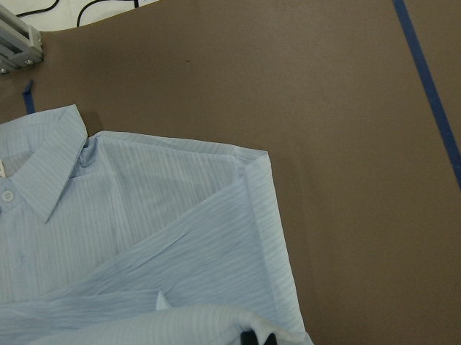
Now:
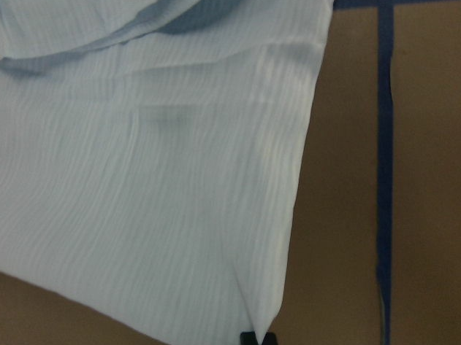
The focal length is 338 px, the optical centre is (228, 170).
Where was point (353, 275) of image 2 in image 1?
out of view
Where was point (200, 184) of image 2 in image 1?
out of view
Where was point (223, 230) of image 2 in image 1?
out of view
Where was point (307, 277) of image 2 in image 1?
out of view
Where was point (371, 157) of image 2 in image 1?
out of view
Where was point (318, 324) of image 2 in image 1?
out of view
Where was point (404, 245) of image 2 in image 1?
out of view
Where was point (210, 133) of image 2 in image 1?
out of view
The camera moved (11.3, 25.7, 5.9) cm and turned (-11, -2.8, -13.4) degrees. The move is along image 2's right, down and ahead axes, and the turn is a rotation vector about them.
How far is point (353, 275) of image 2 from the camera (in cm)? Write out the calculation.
In image 1: out of view, so can't triangulate
Depth ≈ 22.8 cm
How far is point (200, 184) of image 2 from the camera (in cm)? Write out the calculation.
In image 1: out of view, so can't triangulate
Depth ≈ 23.3 cm
